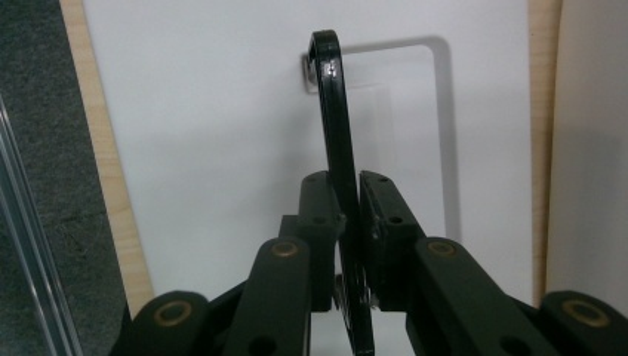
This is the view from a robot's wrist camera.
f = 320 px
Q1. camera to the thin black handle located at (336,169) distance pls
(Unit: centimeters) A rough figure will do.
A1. About 9 centimeters.

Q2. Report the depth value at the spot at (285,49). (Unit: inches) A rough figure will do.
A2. About 5 inches.

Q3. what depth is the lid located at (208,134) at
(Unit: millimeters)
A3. About 141 millimeters.

